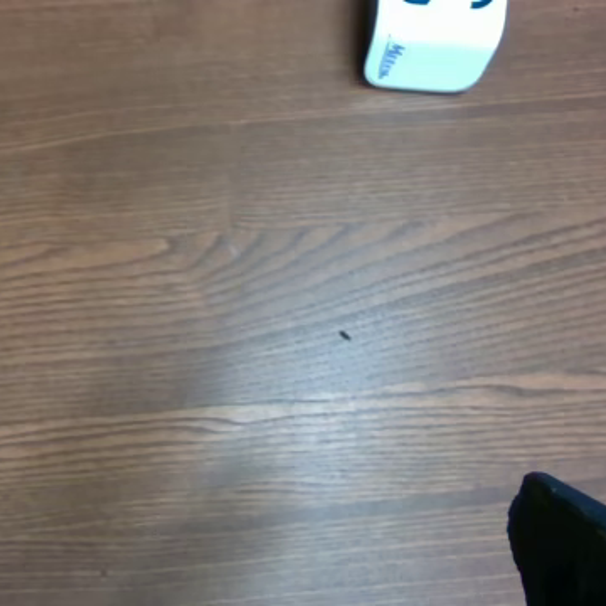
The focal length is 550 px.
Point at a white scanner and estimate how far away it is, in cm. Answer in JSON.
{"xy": [436, 36], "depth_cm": 38.1}
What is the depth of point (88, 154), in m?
0.411
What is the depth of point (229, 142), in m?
0.417
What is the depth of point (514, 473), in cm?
36.3
